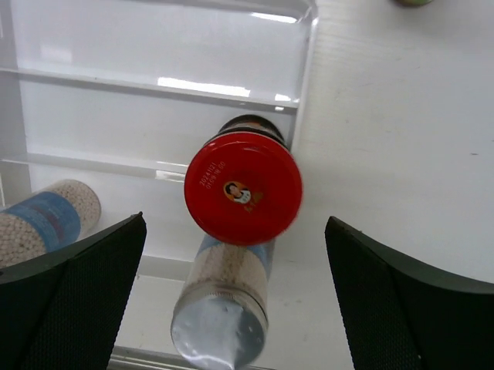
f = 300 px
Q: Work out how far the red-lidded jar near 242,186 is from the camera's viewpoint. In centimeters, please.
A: 16.4 cm
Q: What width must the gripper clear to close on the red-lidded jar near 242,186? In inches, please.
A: 2.5 in
